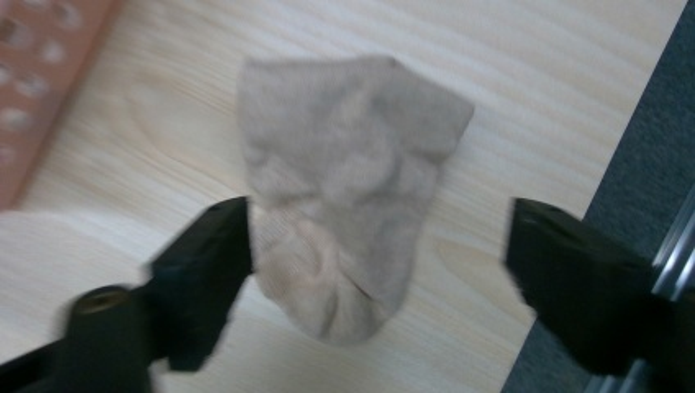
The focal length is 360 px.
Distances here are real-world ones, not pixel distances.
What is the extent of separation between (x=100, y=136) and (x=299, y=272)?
0.357 feet

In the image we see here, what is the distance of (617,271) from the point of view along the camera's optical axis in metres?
0.061

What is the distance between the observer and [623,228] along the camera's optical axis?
82.7cm

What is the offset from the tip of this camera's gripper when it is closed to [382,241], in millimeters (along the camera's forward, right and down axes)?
(45, 7, 14)

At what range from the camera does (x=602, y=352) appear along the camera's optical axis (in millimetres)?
63

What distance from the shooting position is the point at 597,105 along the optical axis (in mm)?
163

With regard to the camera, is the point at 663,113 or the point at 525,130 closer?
the point at 525,130

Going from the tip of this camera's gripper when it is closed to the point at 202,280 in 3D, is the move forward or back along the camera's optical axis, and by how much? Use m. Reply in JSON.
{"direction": "back", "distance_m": 0.048}

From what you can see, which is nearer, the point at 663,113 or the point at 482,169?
the point at 482,169

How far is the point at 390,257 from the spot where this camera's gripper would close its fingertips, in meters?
0.053

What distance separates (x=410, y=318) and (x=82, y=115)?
17.5 cm

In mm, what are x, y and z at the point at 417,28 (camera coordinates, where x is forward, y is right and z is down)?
(162, 32, -77)

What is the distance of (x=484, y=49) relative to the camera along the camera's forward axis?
163 millimetres

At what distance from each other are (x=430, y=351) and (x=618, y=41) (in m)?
0.167

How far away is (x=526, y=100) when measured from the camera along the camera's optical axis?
16.3 cm

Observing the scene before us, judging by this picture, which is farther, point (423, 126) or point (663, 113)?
point (663, 113)

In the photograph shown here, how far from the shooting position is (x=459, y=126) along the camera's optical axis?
0.151 m

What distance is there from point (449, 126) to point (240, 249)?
0.104 meters

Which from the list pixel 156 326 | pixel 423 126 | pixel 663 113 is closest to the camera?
pixel 156 326

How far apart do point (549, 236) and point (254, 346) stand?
0.135 metres

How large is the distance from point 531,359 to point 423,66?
2.573ft

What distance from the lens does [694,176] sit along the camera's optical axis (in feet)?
2.713

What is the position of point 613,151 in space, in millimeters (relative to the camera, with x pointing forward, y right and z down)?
(163, 123, -21)

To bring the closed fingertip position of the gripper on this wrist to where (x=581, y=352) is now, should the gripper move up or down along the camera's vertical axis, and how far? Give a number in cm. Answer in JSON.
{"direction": "down", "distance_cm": 2.3}

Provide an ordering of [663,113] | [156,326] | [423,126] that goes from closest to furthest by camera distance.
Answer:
[156,326] < [423,126] < [663,113]

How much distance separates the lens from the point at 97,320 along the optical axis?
0.182 ft

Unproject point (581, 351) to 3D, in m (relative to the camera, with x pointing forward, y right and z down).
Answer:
(0.066, 0.044, 0.029)
